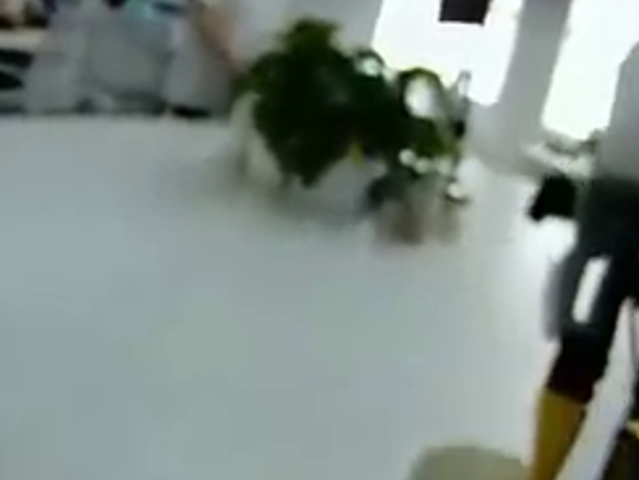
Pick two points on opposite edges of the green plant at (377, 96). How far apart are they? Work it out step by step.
Real size ≈ 33.5 cm
Opposite edges: (251, 107), (447, 90)
Size in pixels = sqrt((447 - 251)^2 + (107 - 90)^2) = 197 px
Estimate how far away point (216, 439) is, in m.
0.357
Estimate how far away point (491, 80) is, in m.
5.201
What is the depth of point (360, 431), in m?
0.400
